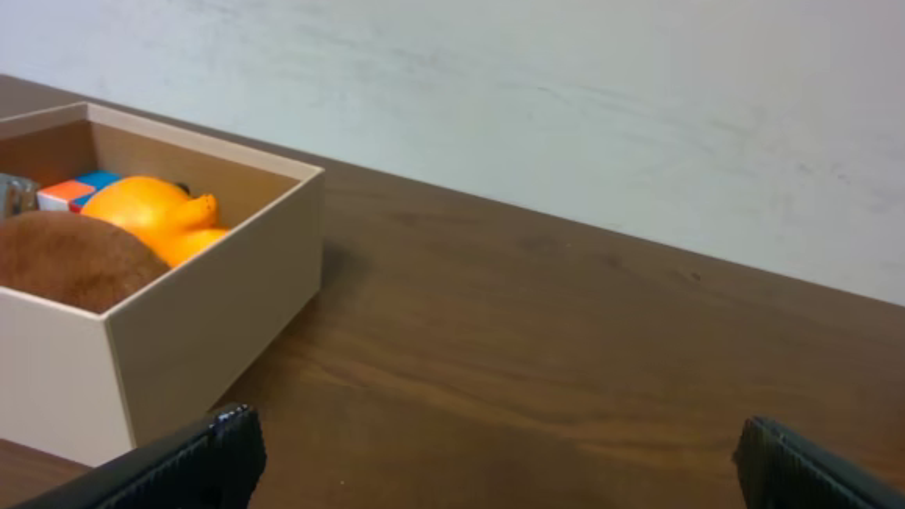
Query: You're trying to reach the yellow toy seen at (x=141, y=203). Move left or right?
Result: left
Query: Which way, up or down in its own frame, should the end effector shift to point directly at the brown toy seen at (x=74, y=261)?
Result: down
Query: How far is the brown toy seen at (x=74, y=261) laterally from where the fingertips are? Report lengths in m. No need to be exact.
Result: left: 0.19 m
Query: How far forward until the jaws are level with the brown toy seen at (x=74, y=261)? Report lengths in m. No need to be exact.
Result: 0.14 m
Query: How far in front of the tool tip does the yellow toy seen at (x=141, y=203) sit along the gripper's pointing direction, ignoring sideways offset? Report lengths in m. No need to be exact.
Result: 0.23 m
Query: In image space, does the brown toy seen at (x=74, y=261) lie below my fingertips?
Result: no
